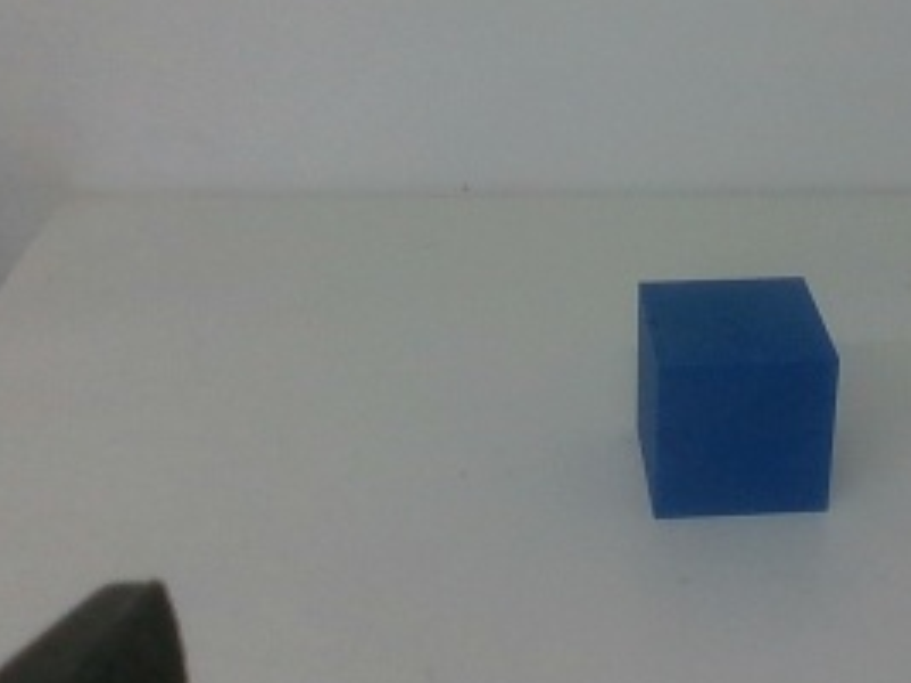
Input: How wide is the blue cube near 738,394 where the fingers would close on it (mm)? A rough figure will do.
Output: 54
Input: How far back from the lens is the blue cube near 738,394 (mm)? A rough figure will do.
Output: 416
